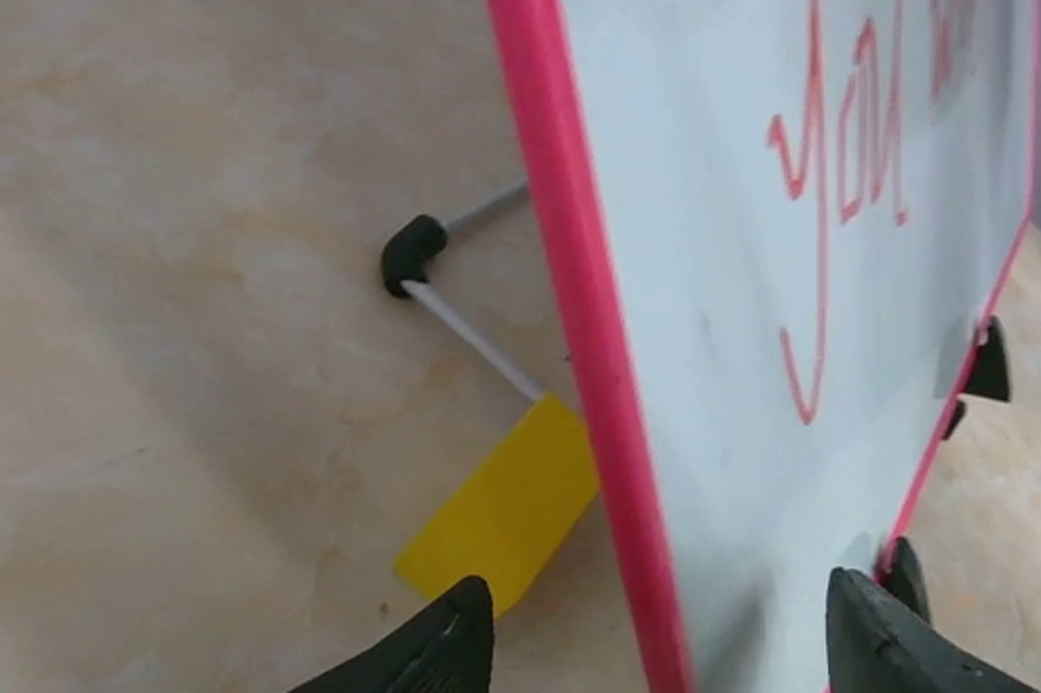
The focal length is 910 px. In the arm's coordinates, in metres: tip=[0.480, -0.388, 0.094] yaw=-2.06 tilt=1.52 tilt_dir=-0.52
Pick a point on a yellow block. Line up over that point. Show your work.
Yellow block: at (492, 538)
Spot straight below the gripper: (660, 594)
Offset right in the picture ≈ -0.015 m
Offset up in the picture ≈ 0.032 m
Picture right, in the arm's axes = (cos(yaw), sin(yaw)) = (cos(-2.06), sin(-2.06)) = (-0.470, -0.883)
Picture up, in the arm's axes = (-sin(yaw), cos(yaw)) = (0.883, -0.470)
Move = offset right × picture right + offset up × picture up = -0.015 × (-0.470, -0.883) + 0.032 × (0.883, -0.470) = (0.035, -0.002) m
New position = tip + move = (0.480, -0.388) + (0.035, -0.002) = (0.515, -0.390) m
Length of the move = √(0.035² + (-0.002)²) = 0.035 m
Lined up before the move (within 0.02 m)? 0.035 ≥ 0.02, so no
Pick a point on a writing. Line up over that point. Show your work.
Writing: at (846, 182)
Spot straight below the gripper: (660, 594)
Offset right in the picture ≈ 0.019 m
Offset up in the picture ≈ 0.079 m
Picture right, in the arm's axes = (cos(yaw), sin(yaw)) = (cos(-2.06), sin(-2.06)) = (-0.470, -0.883)
Picture up, in the arm's axes = (-sin(yaw), cos(yaw)) = (0.883, -0.470)
Move = offset right × picture right + offset up × picture up = 0.019 × (-0.470, -0.883) + 0.079 × (0.883, -0.470) = (0.061, -0.054) m
New position = tip + move = (0.480, -0.388) + (0.061, -0.054) = (0.541, -0.442) m
Length of the move = √(0.061² + (-0.054)²) = 0.081 m
Lined up before the move (within 0.02 m)? 0.081 ≥ 0.02, so no
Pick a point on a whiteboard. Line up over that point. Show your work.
Whiteboard: at (778, 116)
Spot straight below the gripper: (660, 594)
Offset right in the picture ≈ -0.010 m (measured parallel to the ground, though from here the point appears right of the landing spot)
Offset up in the picture ≈ 0.058 m
Picture right, in the arm's axes = (cos(yaw), sin(yaw)) = (cos(-2.06), sin(-2.06)) = (-0.470, -0.883)
Picture up, in the arm's axes = (-sin(yaw), cos(yaw)) = (0.883, -0.470)
Move = offset right × picture right + offset up × picture up = -0.010 × (-0.470, -0.883) + 0.058 × (0.883, -0.470) = (0.056, -0.018) m
New position = tip + move = (0.480, -0.388) + (0.056, -0.018) = (0.536, -0.406) m
Length of the move = √(0.056² + (-0.018)²) = 0.059 m
Lined up before the move (within 0.02 m)? 0.059 ≥ 0.02, so no
